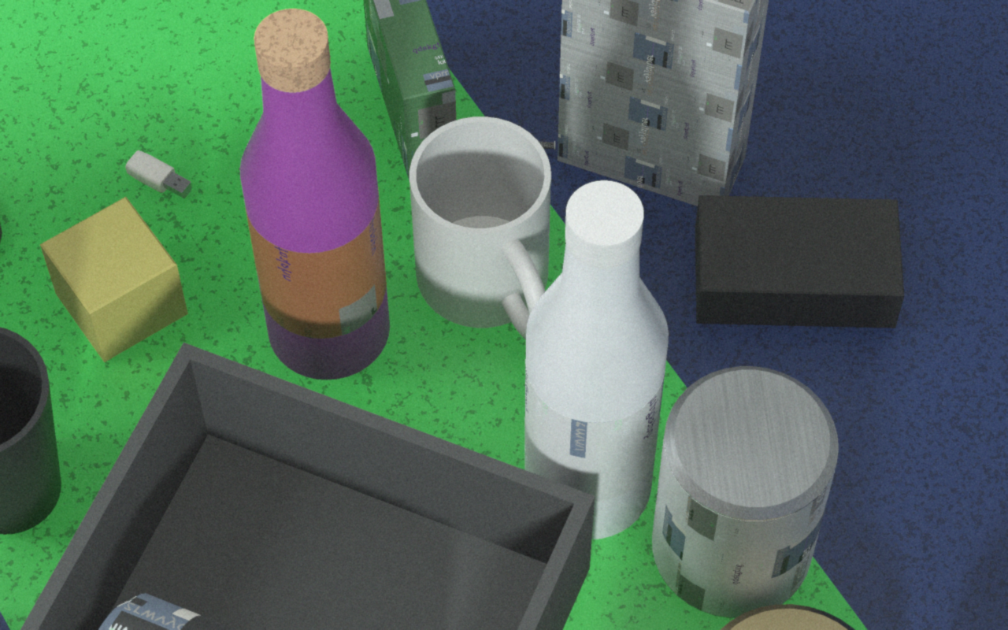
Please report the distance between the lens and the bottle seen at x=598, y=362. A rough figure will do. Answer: 0.96 m
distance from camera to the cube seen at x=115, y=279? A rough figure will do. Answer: 1.11 m
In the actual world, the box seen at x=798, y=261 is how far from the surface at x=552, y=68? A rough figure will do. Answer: 0.19 m
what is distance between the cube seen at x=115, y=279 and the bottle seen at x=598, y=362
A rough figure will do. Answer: 0.27 m
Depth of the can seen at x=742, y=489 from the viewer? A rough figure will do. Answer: 0.98 m
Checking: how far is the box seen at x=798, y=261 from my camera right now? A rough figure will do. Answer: 1.13 m
